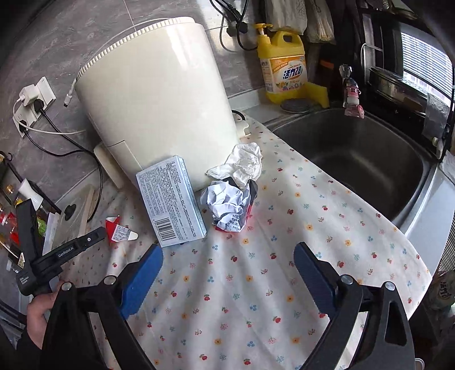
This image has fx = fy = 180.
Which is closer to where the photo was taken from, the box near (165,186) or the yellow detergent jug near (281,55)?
The box.
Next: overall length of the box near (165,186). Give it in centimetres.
10.4 centimetres.
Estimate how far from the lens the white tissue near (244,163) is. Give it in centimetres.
25.8 centimetres.
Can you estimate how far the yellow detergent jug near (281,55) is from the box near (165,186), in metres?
0.427 metres.
